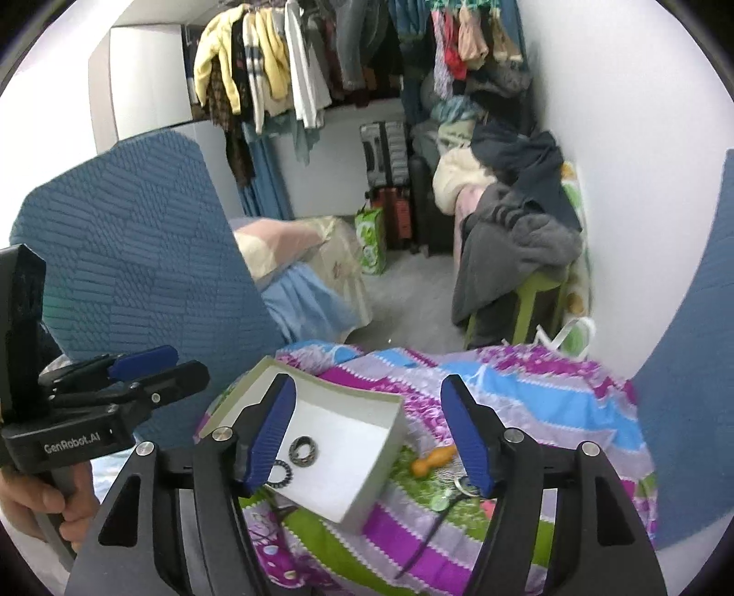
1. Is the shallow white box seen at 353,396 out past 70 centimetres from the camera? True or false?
False
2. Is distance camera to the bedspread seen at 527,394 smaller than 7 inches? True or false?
False
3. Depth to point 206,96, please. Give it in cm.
Roughly 103.8 centimetres
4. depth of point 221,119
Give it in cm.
Roughly 110.0 centimetres
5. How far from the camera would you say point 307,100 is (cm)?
Roughly 97.9 centimetres
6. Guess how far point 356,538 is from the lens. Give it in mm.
Roughly 271 millimetres
